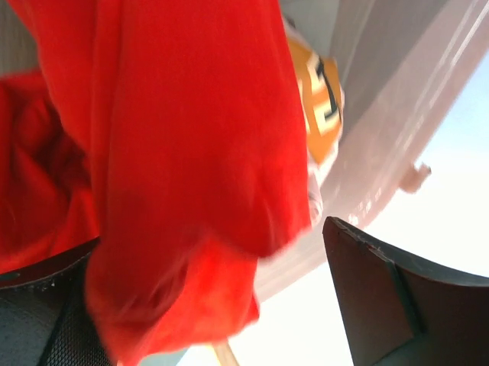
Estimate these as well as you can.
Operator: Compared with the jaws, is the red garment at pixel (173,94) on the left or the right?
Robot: Left
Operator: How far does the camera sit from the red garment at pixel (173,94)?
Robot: About 4 in
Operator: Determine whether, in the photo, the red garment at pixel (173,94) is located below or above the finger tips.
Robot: Above
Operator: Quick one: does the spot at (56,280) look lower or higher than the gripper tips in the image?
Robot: Lower
